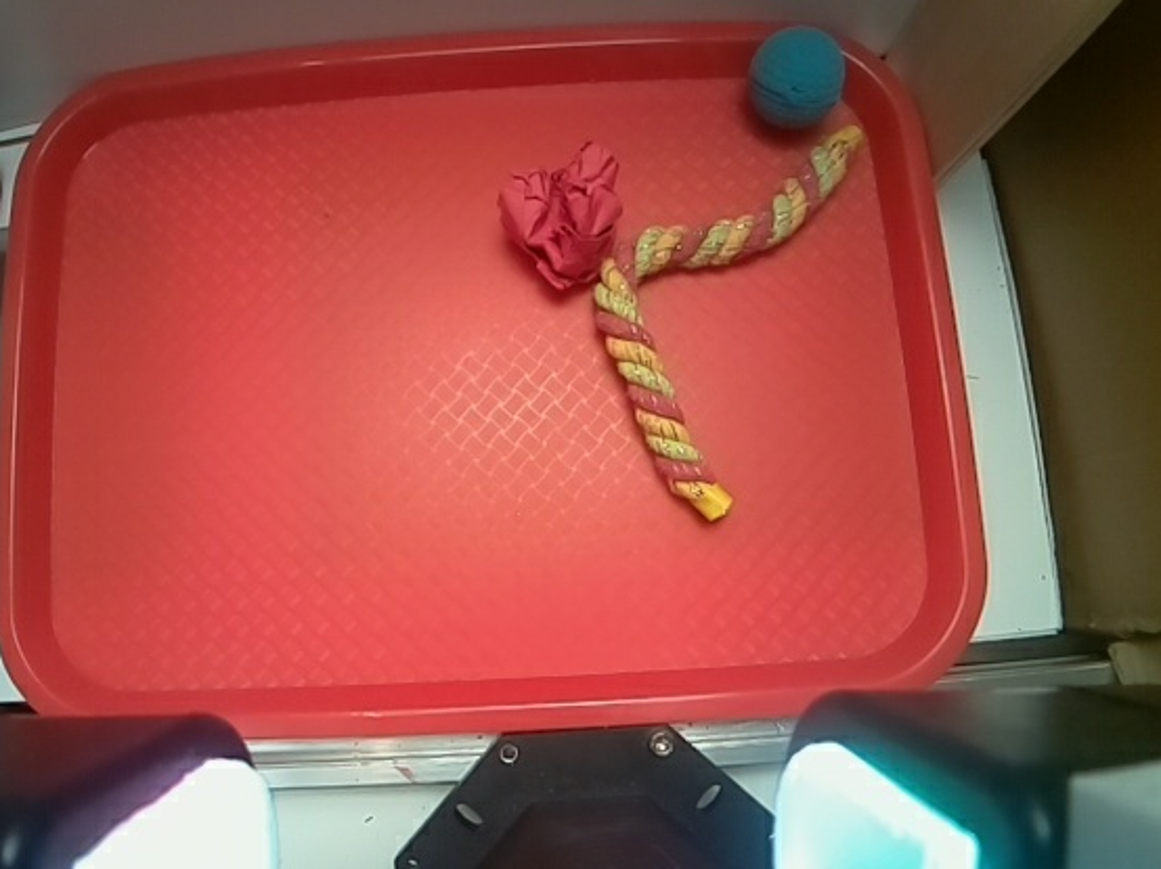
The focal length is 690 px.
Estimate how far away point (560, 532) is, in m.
0.29
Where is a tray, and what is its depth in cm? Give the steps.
Location: (279, 459)
Opposite edges: (1, 405), (958, 360)
Apparent size = √((958 − 1)² + (405 − 360)²) = 958 px
Physical size ≈ 40.5 cm
Depth = focal length × physical size / apparent size = 690 × 40.5 / 958 = 29.2 cm
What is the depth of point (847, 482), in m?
0.28
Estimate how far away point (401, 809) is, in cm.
27.9
